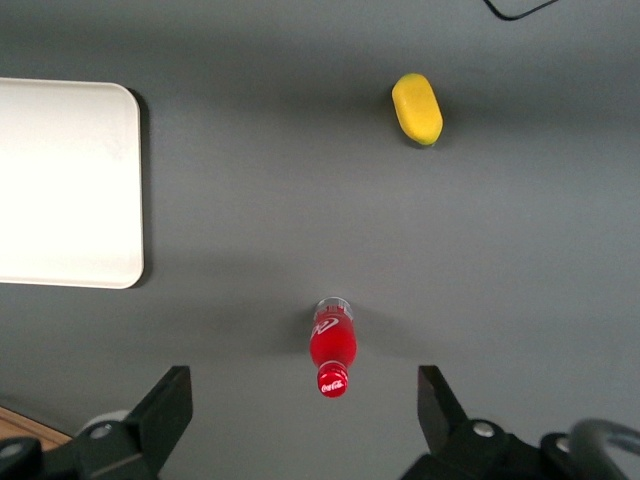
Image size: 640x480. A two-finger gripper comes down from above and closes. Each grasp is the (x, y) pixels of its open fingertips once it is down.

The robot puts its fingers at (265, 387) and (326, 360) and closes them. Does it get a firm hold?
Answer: No

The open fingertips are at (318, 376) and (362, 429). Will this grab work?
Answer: No

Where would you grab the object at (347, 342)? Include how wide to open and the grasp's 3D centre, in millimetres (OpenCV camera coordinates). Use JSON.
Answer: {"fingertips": [[307, 360], [356, 359]], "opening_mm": 48, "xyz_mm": [7, 118, 380]}

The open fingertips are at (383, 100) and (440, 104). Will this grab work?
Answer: Yes

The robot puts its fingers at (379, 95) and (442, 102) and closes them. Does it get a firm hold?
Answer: Yes

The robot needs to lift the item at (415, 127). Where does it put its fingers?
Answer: [[392, 82], [442, 137]]

